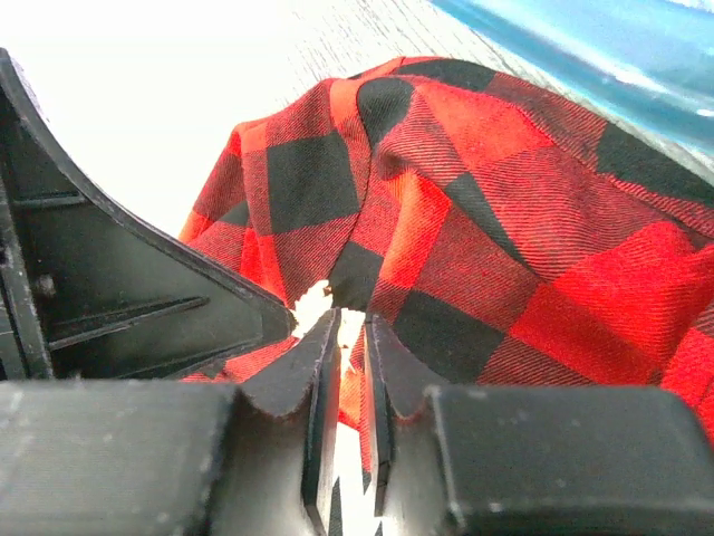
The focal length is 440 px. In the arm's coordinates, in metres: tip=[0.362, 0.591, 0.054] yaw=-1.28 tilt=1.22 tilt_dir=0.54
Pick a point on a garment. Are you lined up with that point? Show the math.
Garment: at (531, 248)
Going straight down, the gripper lands at: (383, 327)
Error right in the picture ≈ 0.063 m
Error up in the picture ≈ 0.011 m
Picture right, in the arm's axes = (cos(yaw), sin(yaw)) = (cos(-1.28), sin(-1.28)) = (0.287, -0.958)
Picture up, in the arm's axes = (-sin(yaw), cos(yaw)) = (0.958, 0.287)
Move = error right * picture right + error up * picture up = 0.063 * (0.287, -0.958) + 0.011 * (0.958, 0.287) = (0.029, -0.057) m
Target = tip + move = (0.362, 0.591) + (0.029, -0.057) = (0.391, 0.534) m
Length of the move = sqrt(0.029^2 + (-0.057)^2) = 0.064 m
Lined up (within 0.02 m)? 0.064 >= 0.02, so no
